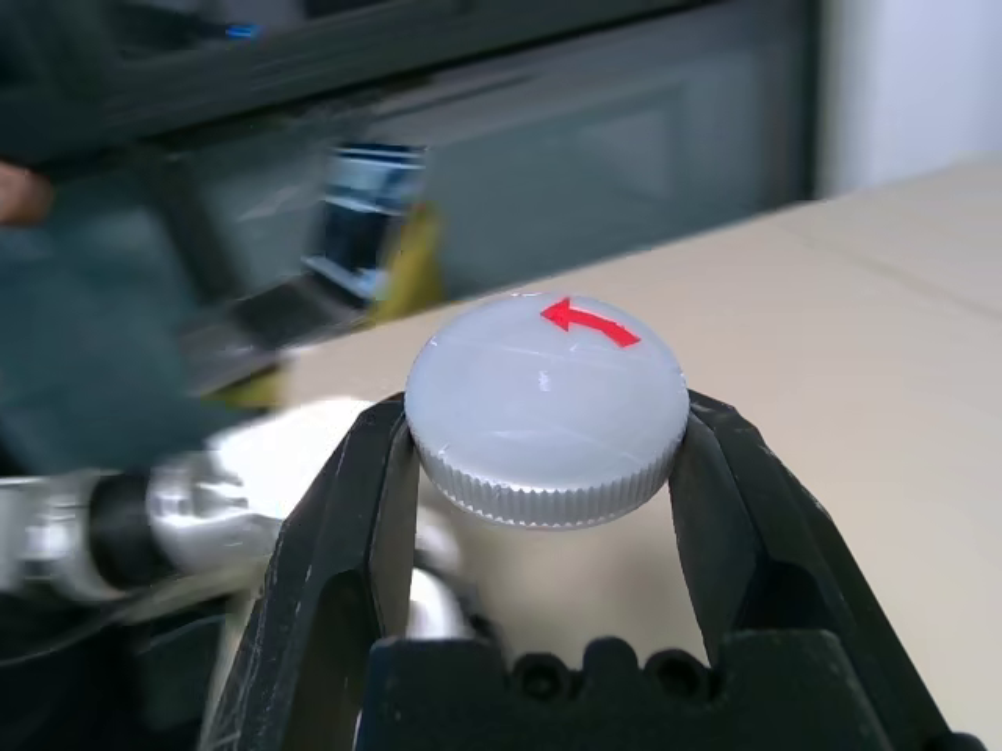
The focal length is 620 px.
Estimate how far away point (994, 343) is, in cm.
45.4
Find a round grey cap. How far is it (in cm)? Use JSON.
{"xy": [547, 407], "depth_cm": 10.9}
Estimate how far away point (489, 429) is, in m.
0.107
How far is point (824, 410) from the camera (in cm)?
43.5
